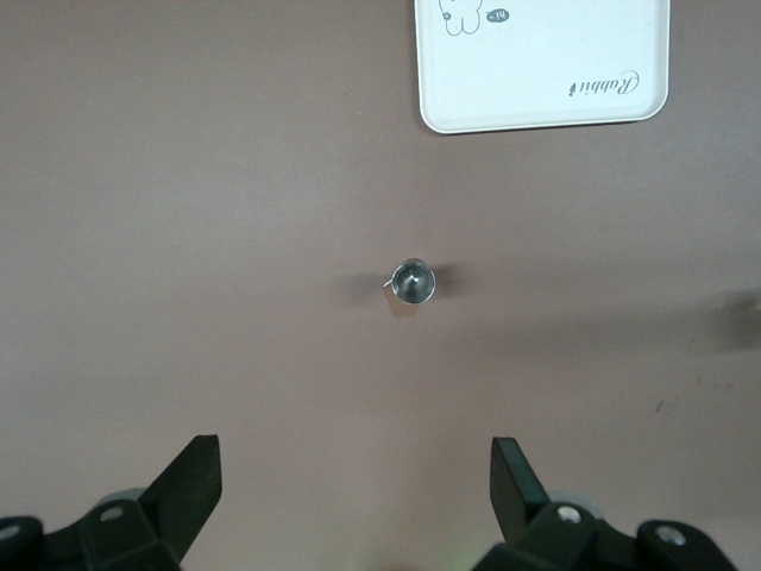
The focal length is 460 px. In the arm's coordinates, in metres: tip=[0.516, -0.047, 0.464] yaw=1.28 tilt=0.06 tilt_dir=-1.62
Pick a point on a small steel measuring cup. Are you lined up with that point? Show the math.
Small steel measuring cup: at (413, 282)
Where the gripper would land: (395, 301)
Error right in the picture ~ 0.023 m
Error up in the picture ~ 0.034 m
Picture right, in the arm's axes = (cos(yaw), sin(yaw)) = (cos(1.28), sin(1.28)) = (0.287, 0.958)
Picture up, in the arm's axes = (-sin(yaw), cos(yaw)) = (-0.958, 0.287)
Move = error right * picture right + error up * picture up = 0.023 * (0.287, 0.958) + 0.034 * (-0.958, 0.287) = (-0.026, 0.032) m
Target = tip + move = (0.516, -0.047) + (-0.026, 0.032) = (0.490, -0.015) m
Length of the move = sqrt((-0.026)**2 + 0.032**2) = 0.041 m
Lined up (within 0.02 m)? 0.041 >= 0.02, so no
